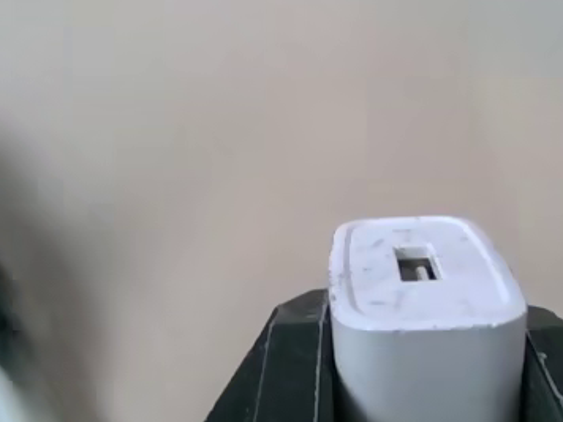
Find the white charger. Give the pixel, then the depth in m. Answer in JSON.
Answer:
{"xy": [426, 351], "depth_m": 0.065}

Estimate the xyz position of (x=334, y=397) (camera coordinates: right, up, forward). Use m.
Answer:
(0.006, -0.021, 0.071)

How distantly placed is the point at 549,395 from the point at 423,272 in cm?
2.2

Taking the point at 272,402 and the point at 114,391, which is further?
the point at 114,391

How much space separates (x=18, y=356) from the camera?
0.233 meters

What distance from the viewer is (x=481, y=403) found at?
6.6 cm

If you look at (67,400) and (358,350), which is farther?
(67,400)

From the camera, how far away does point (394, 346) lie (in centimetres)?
6.5

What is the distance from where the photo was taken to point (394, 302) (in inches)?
2.77

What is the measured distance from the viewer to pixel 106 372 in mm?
232

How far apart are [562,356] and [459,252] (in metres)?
0.020

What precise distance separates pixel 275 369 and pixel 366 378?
0.010 metres

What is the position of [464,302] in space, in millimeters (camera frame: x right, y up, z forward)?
(21, -10, 69)

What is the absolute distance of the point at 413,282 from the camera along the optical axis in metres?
0.075

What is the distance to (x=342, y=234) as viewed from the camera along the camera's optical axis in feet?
0.298

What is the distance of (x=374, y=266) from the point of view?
0.079m
